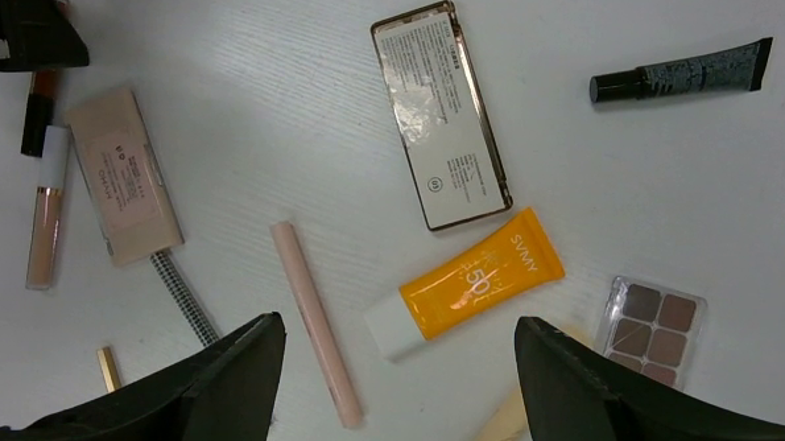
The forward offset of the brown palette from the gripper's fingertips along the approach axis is 3 in.
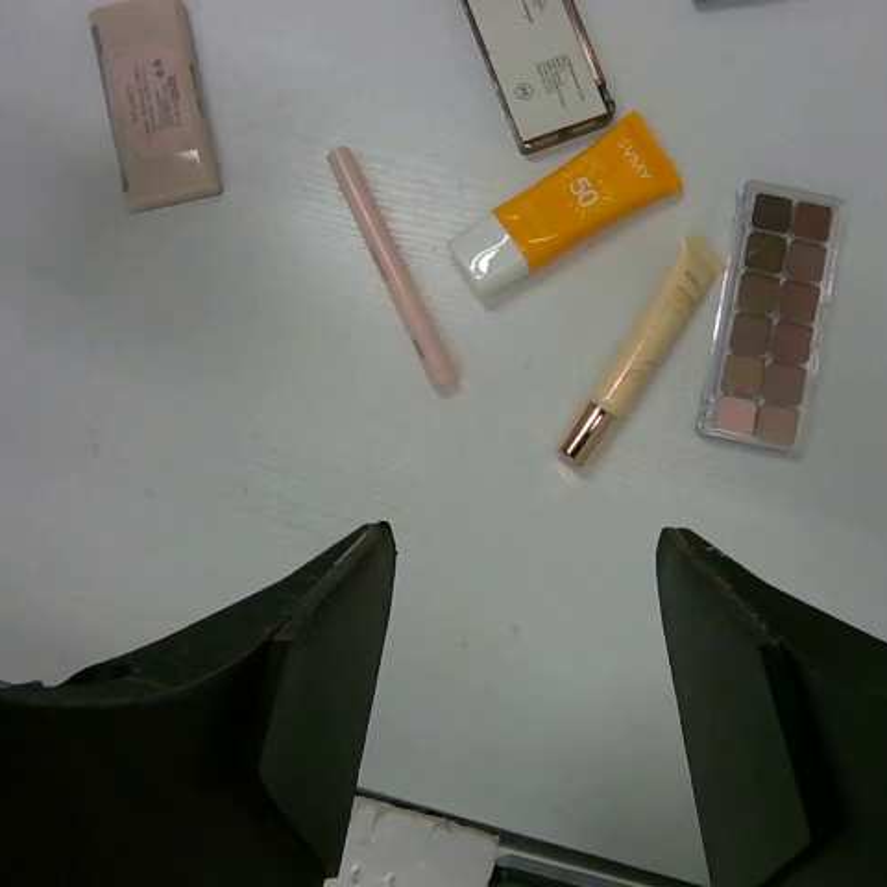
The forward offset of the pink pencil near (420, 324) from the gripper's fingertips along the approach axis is 8 in.
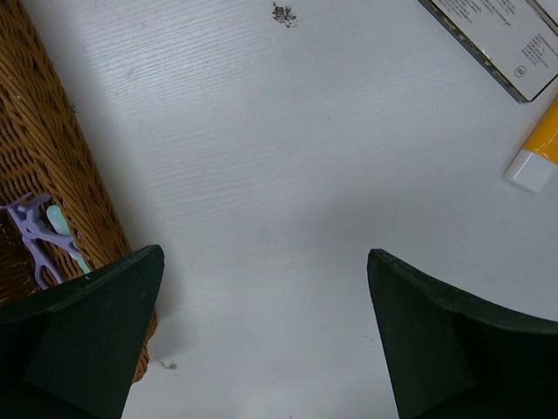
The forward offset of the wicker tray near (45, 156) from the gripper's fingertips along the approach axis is 4 in.
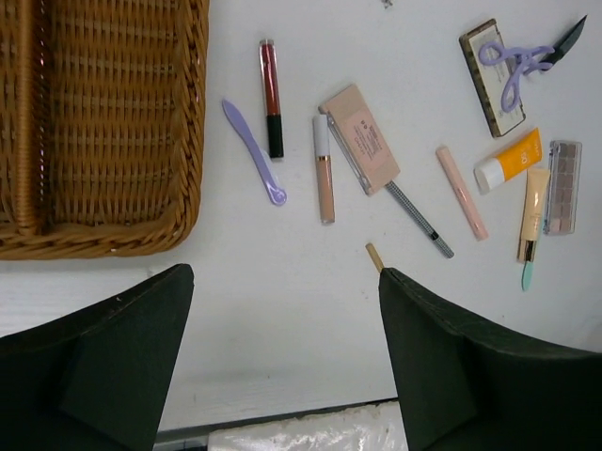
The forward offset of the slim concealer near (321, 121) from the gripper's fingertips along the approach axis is 9 in.
